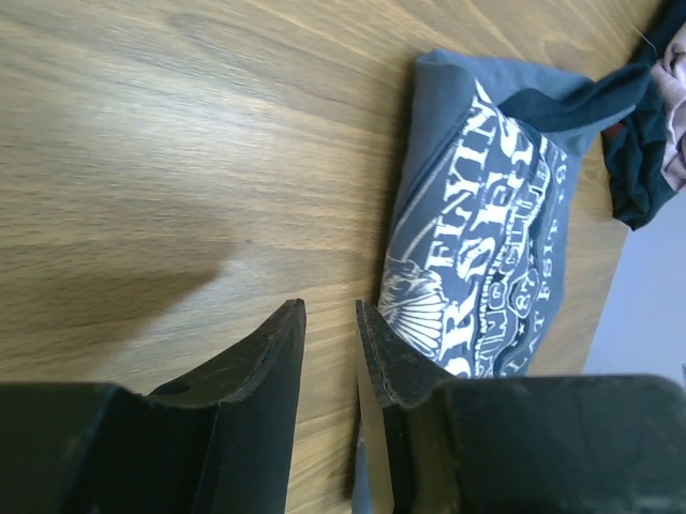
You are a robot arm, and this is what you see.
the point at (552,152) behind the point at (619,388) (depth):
225 mm
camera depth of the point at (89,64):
111 mm
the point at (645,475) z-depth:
29 mm
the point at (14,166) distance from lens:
106 mm
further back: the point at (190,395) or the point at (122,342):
the point at (122,342)
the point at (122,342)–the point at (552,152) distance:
253 mm
